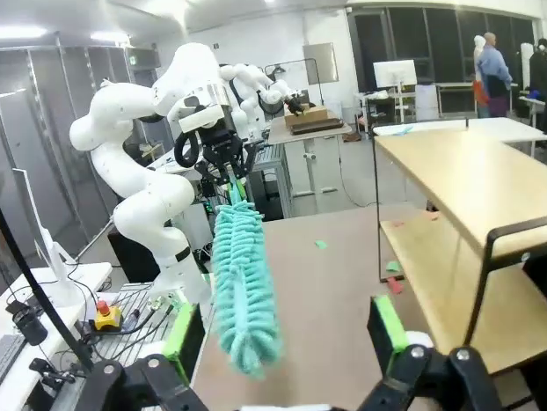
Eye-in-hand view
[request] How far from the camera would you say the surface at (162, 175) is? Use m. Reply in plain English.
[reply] Relative to the camera, the surface at (162, 175) sits at a depth of 0.88 m.
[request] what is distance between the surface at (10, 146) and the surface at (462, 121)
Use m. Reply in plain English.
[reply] The straight-line distance between the surface at (10, 146) and the surface at (462, 121) is 4.07 m.
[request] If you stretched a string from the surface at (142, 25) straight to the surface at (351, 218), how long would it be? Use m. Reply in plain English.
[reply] The surface at (142, 25) and the surface at (351, 218) sit about 4.60 m from each other.
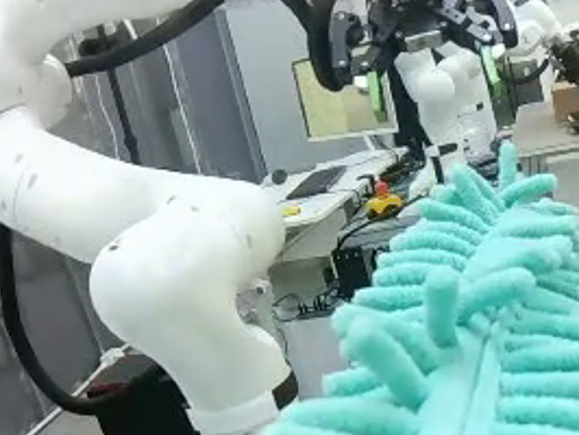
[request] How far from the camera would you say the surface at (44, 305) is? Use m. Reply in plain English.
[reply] Relative to the camera, the surface at (44, 305) sits at a depth of 3.93 m.
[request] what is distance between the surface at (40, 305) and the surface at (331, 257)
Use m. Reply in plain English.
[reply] The straight-line distance between the surface at (40, 305) and the surface at (331, 257) is 2.14 m.
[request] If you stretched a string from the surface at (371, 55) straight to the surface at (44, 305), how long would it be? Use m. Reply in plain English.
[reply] The surface at (371, 55) and the surface at (44, 305) sit about 3.59 m from each other.
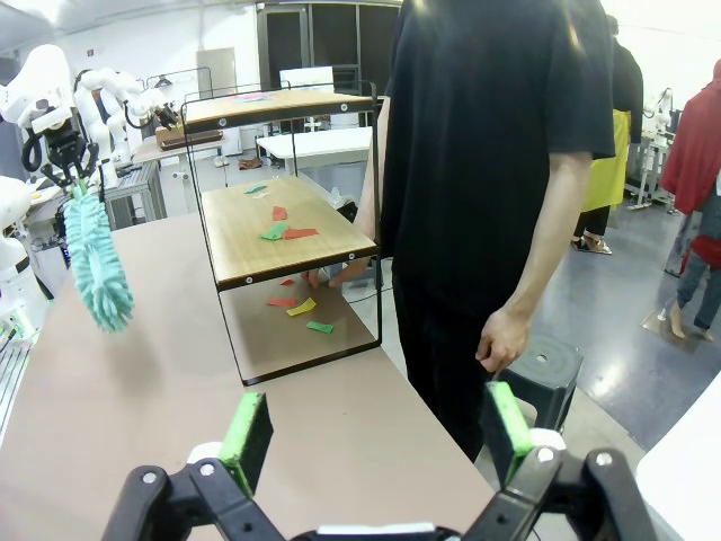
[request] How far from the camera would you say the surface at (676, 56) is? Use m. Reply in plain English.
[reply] Relative to the camera, the surface at (676, 56) sits at a depth of 3.29 m.
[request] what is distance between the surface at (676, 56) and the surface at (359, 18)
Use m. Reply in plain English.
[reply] The straight-line distance between the surface at (676, 56) and the surface at (359, 18) is 5.94 m.
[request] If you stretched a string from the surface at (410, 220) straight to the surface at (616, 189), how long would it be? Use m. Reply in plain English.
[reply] The surface at (410, 220) and the surface at (616, 189) sit about 2.37 m from each other.
